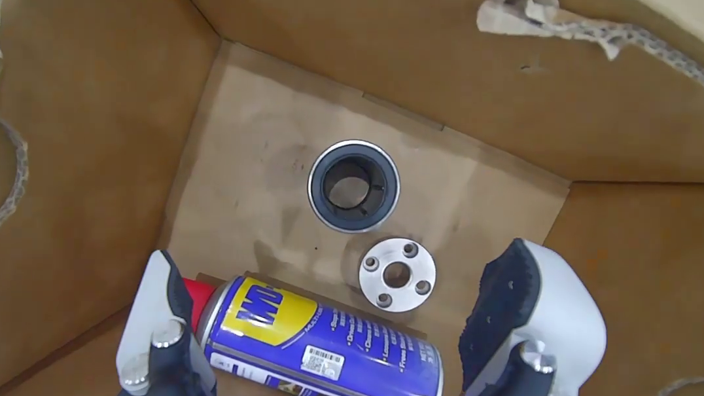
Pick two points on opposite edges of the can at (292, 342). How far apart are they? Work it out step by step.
Physical size ≈ 16.4 cm
Edge pixels: (202, 312), (441, 393)
Size in pixels = √((441 − 202)² + (393 − 312)²) = 252 px
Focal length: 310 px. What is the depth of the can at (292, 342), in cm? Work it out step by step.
Depth = focal length × physical size / size in pixels = 310 × 16.4 / 252 = 20.2 cm
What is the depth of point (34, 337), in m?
0.15
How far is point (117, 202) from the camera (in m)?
0.18
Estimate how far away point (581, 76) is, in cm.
11.0
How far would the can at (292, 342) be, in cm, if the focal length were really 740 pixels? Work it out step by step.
Depth = focal length × physical size / size in pixels = 740 × 16.4 / 252 = 48.2 cm
